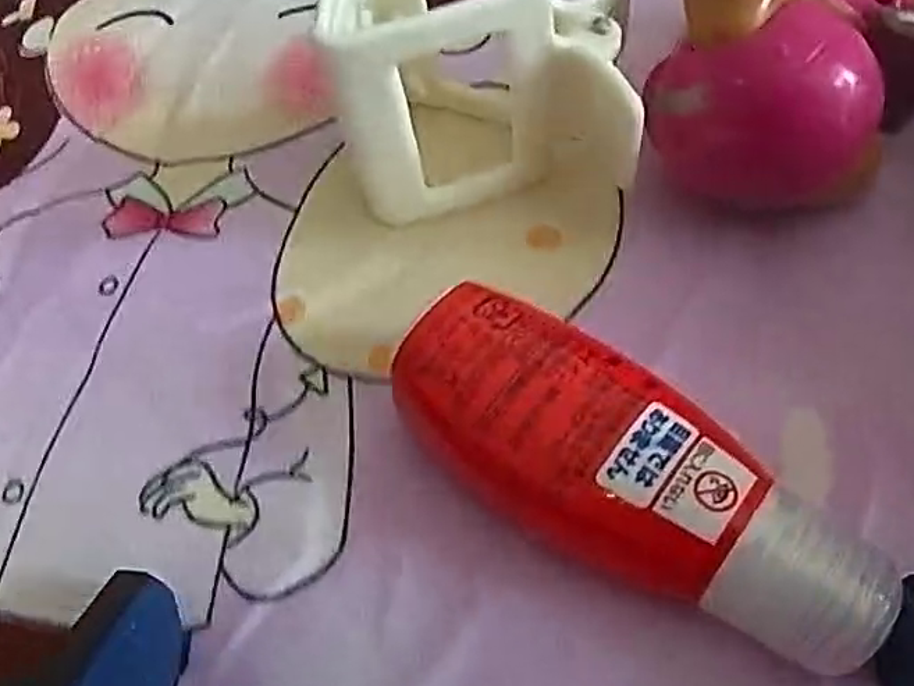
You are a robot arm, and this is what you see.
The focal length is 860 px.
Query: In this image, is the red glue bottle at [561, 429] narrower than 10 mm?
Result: no
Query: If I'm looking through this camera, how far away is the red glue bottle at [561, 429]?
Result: 10.9 cm
